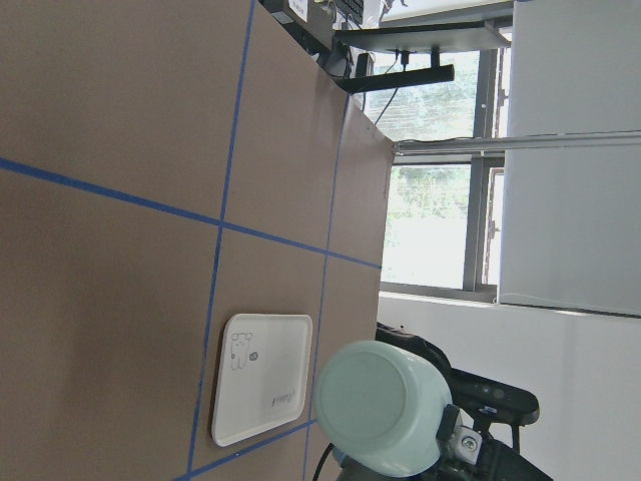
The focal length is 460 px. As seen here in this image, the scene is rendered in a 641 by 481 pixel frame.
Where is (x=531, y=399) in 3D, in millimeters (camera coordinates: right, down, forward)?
(176, 131, 388)

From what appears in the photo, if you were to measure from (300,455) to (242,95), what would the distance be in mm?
783

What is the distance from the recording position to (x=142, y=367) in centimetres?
63.8

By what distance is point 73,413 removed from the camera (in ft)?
1.800

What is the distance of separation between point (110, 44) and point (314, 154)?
53.4 cm

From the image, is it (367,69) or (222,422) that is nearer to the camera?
(222,422)

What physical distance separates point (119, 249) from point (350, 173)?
72.0 centimetres

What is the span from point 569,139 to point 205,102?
3.345ft

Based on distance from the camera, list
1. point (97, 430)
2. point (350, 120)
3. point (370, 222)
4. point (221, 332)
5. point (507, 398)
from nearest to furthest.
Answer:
point (507, 398), point (97, 430), point (221, 332), point (350, 120), point (370, 222)

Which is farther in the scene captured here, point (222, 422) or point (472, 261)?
point (472, 261)

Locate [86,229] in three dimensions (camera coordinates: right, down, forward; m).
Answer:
(-0.277, -0.015, 0.550)

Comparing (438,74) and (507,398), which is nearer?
(507,398)

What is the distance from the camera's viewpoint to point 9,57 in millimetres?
462

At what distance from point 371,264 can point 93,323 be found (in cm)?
91.9

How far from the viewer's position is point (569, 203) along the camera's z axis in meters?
2.311

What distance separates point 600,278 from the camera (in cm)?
221.8

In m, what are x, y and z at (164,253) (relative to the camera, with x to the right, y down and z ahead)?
(-0.221, 0.015, 0.661)

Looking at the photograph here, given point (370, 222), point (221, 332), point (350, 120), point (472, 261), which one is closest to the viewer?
point (221, 332)

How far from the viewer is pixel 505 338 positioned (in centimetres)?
230.6

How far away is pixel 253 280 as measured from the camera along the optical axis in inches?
33.61

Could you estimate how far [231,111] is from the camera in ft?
2.531

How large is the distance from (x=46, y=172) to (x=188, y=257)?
0.799 ft

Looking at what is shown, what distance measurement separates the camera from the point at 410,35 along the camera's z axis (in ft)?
3.246
